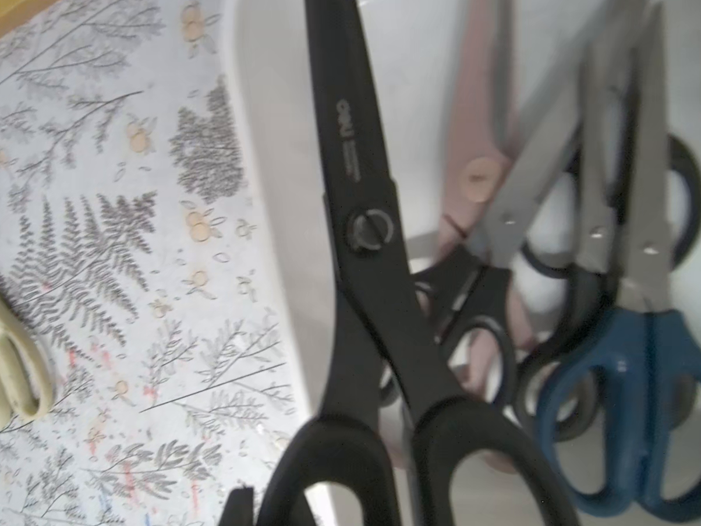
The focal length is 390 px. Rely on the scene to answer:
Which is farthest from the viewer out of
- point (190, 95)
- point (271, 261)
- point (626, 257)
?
point (190, 95)

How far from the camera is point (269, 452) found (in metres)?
0.21

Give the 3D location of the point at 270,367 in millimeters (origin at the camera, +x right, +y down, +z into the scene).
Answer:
(-44, 53, 206)

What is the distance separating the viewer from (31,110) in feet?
0.70

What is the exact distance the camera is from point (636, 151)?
16.8 cm

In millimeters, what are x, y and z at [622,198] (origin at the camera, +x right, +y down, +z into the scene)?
(96, -21, 171)

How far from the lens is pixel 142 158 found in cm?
20.6

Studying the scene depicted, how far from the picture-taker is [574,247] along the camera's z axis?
0.18 meters

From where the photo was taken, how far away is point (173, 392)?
21.5cm

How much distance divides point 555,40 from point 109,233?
0.763 feet

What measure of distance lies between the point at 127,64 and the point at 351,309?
0.679 feet

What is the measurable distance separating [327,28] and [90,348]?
231 millimetres

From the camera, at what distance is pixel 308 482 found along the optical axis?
7.5 centimetres

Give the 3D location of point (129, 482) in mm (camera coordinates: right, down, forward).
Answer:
(-143, 133, 225)

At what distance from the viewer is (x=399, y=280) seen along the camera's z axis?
8.2 centimetres

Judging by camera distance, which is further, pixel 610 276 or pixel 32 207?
pixel 32 207

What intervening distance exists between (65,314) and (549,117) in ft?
0.90

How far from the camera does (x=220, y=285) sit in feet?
0.68

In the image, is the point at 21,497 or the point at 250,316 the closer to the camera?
the point at 250,316

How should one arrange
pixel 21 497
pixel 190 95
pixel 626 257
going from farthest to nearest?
1. pixel 21 497
2. pixel 190 95
3. pixel 626 257

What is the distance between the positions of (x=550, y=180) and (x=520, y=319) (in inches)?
2.09

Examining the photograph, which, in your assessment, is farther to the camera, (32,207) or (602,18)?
(32,207)
